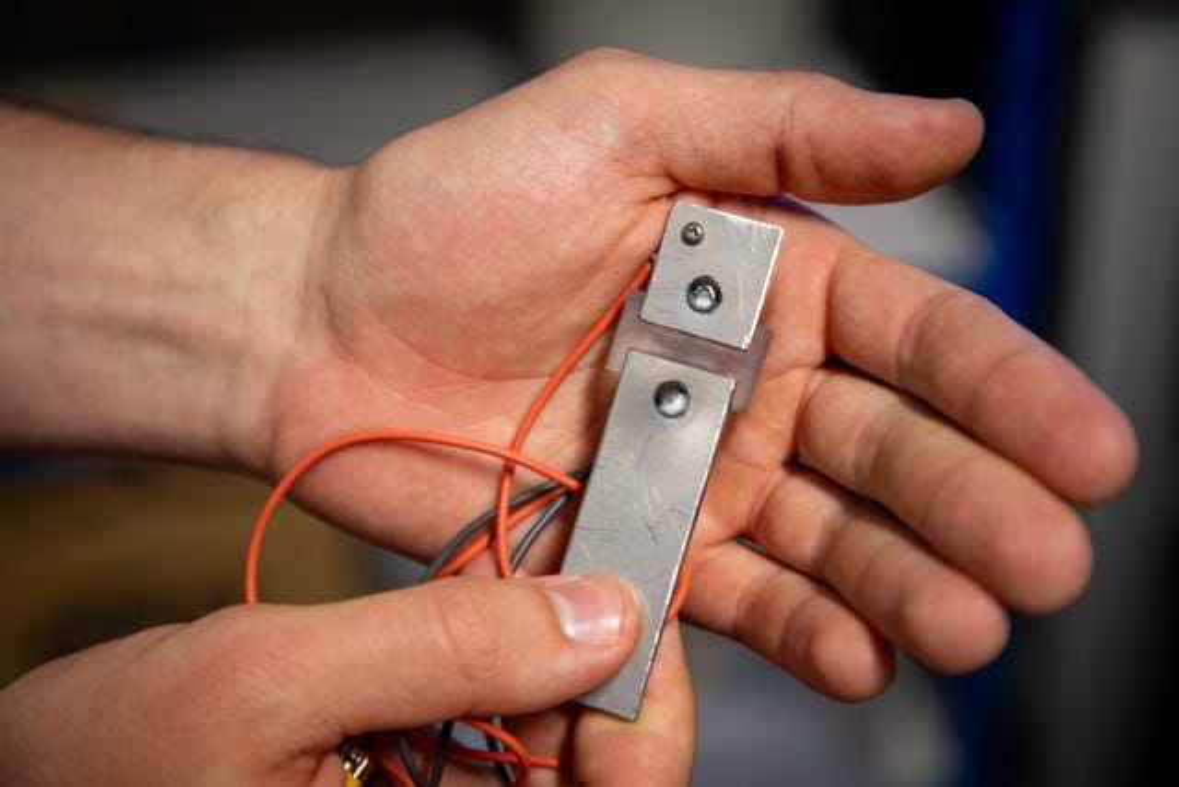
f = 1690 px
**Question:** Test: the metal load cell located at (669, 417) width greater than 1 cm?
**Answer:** yes

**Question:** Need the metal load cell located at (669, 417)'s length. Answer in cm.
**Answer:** 10.0 cm

